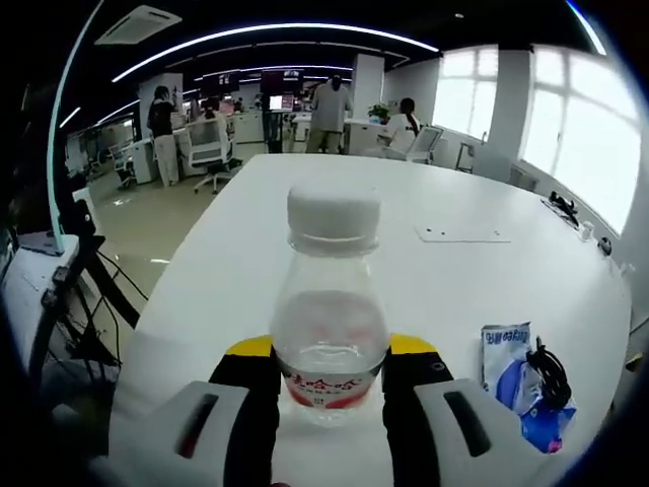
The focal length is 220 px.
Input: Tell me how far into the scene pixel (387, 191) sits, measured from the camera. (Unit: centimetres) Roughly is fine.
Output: 56 centimetres
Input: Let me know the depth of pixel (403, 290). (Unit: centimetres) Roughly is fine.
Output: 28 centimetres
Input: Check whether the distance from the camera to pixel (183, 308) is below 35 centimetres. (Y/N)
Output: Y
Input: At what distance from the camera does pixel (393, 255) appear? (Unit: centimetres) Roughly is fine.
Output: 34 centimetres
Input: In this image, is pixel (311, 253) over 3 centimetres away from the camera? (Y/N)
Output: Y
